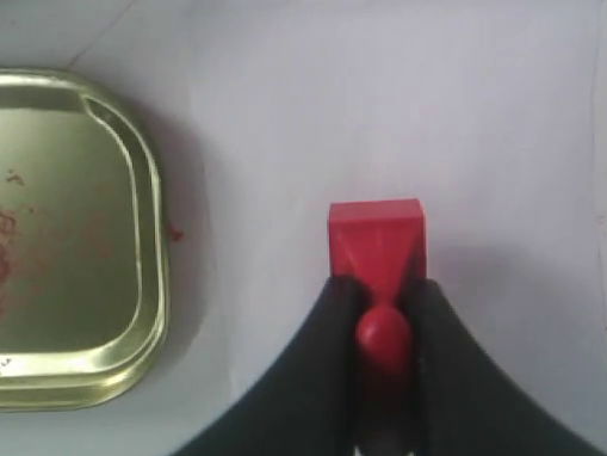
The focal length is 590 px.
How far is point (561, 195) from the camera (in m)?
0.162
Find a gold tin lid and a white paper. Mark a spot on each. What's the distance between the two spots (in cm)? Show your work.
Gold tin lid: at (84, 242), depth: about 15.2 cm
White paper: at (444, 93), depth: about 15.5 cm
Offset across the image: about 10.1 cm
Depth offset = 15.5 - 15.2 = 0.3 cm
Straight-line distance = sqrt(offset across the image^2 + depth offset^2) = sqrt(10.1^2 + 0.3^2) = 10.1 cm
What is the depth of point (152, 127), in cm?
15.1
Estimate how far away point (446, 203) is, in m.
0.160
